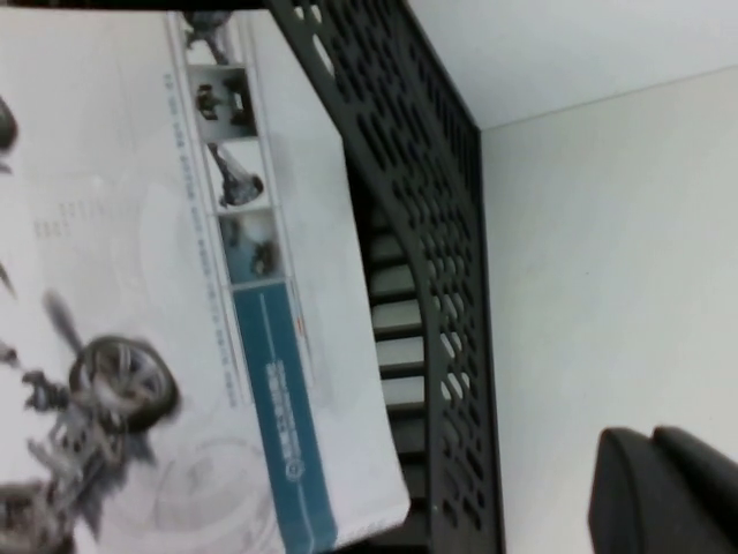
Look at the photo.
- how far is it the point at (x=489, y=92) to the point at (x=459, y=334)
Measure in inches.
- 6.2 in.
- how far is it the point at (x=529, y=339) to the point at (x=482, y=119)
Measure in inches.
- 5.7 in.
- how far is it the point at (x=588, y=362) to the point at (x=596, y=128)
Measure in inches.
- 5.6 in.
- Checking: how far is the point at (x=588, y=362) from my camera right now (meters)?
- 0.374 m.
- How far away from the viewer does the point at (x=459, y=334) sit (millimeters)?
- 346 mm.
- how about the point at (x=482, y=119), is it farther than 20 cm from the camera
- Yes.
